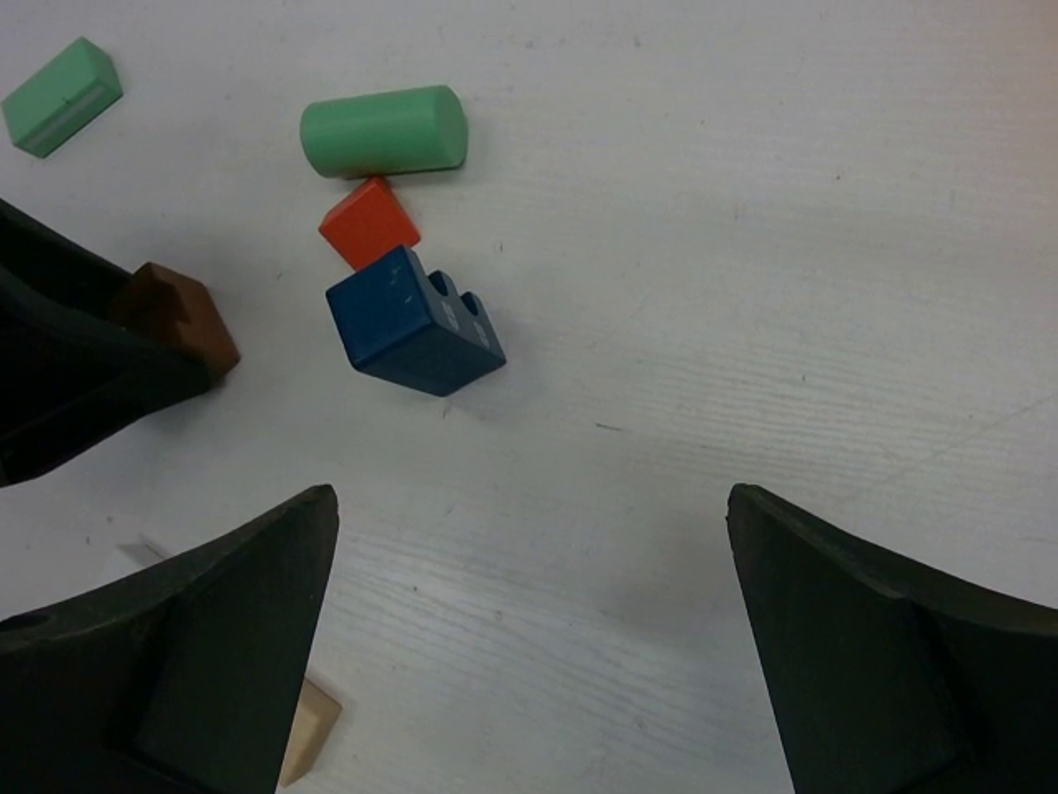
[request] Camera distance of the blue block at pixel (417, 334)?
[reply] 18.7 cm.
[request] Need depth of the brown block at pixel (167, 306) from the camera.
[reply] 26.1 cm.
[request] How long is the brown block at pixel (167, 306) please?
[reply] 5.1 cm.
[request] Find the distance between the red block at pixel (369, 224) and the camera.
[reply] 24.8 cm.
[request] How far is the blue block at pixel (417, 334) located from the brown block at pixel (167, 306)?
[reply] 14.0 cm.
